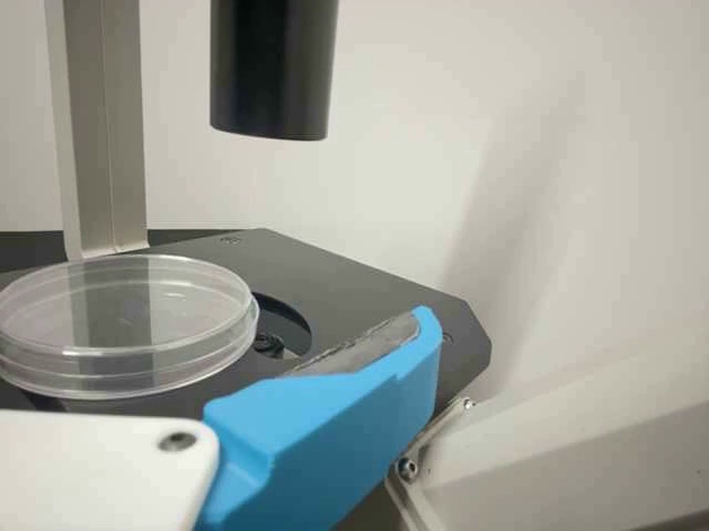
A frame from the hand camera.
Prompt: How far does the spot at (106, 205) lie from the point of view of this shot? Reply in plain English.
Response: The spot at (106, 205) lies at roughly 10.3 inches from the camera.

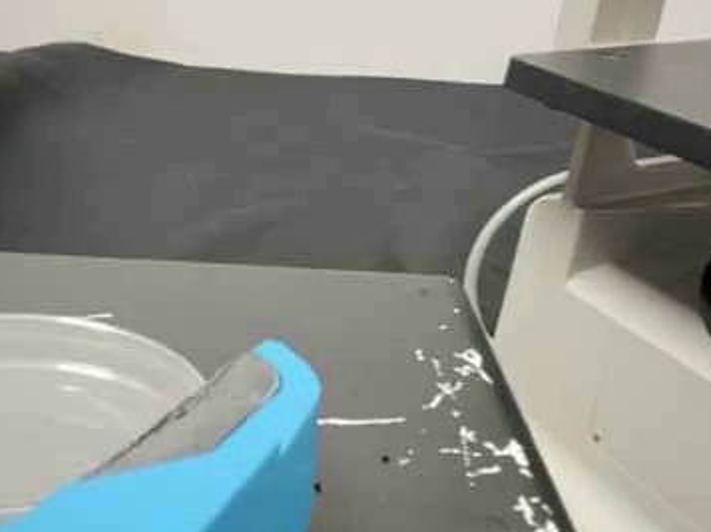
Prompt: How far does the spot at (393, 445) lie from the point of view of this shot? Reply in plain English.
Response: The spot at (393, 445) lies at roughly 8.3 inches from the camera.

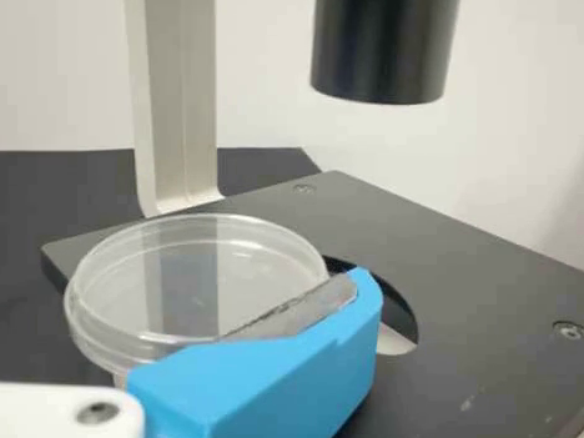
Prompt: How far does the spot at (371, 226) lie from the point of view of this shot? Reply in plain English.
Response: The spot at (371, 226) lies at roughly 9.8 inches from the camera.

